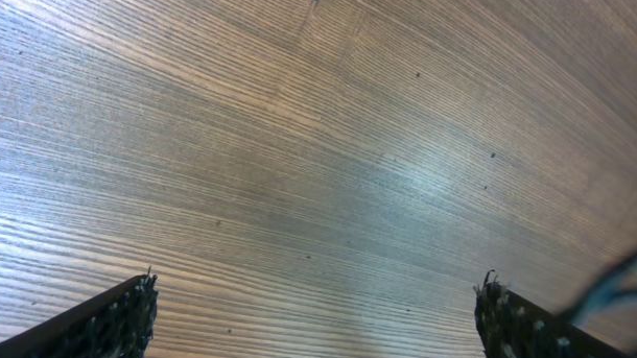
The surface at (401, 290) — depth?
Answer:
35.2 cm, roughly.
delta depth the surface at (286, 200) vs the surface at (144, 142)?
Answer:
4.8 cm more distance.
Let me know the depth of the surface at (99, 205).
Answer:
The surface at (99, 205) sits about 23.3 cm away.
What is the distance between the camera and the surface at (579, 132)?
Answer:
Roughly 35.3 cm.
In three-dimensional space, how far apart are the surface at (579, 132) and the surface at (99, 205)?
Answer:
It's about 44.9 cm.
From the camera, how far is the surface at (162, 272)?
Answer:
Roughly 26.4 cm.
